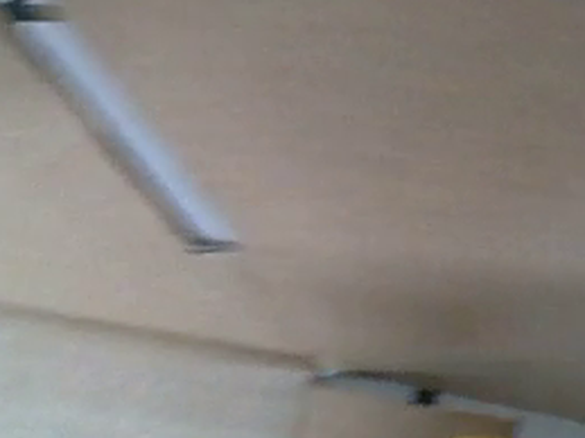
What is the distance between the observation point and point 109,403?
0.16 m

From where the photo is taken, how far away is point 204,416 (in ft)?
0.52

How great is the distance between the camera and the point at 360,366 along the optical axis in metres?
0.15

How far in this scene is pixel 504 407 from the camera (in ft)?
0.49

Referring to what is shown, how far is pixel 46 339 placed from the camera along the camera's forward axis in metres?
0.17

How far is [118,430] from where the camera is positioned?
16.2cm

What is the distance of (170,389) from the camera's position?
16.1 cm

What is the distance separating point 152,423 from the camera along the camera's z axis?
0.527 ft

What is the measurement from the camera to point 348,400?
151 millimetres
